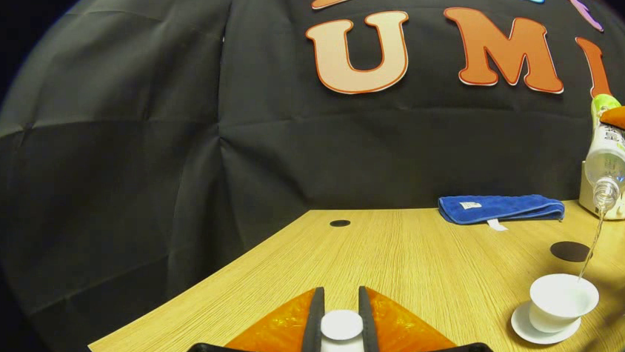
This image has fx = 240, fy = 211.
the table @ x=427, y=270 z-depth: 13 inches
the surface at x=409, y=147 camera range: 25 inches
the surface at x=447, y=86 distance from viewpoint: 22 inches
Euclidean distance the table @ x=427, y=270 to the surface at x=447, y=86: 22 inches
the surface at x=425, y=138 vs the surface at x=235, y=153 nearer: The surface at x=425, y=138
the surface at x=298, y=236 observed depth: 22 inches
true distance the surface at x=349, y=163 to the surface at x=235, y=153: 15 inches
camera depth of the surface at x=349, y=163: 28 inches
